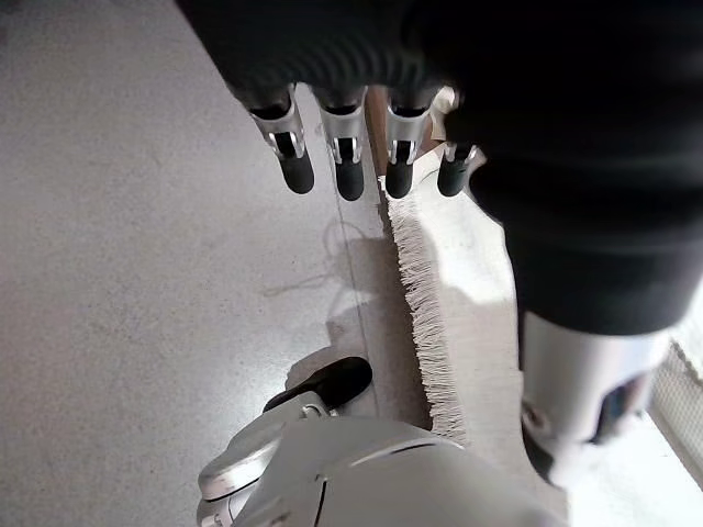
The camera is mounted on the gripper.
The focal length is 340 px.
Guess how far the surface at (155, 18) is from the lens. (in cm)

67.0 cm.

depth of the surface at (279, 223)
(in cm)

61.9 cm.

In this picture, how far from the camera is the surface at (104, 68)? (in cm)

64.4 cm.

